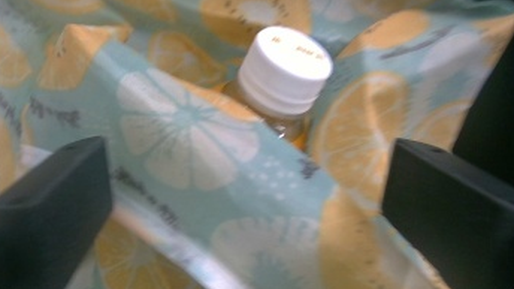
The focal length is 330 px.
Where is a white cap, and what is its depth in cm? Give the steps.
Pixel: (286, 69)
Edges: (248, 53), (318, 91)
Apparent size = sqrt((318 - 248)**2 + (91 - 53)**2) = 80 px
Actual size ~ 2.8 cm
Depth = focal length * actual size / apparent size = 330 * 2.8 / 80 = 11.5 cm
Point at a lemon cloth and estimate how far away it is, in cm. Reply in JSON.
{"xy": [250, 252], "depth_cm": 8.9}
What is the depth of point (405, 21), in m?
0.133
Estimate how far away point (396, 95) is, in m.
0.124
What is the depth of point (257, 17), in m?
0.134
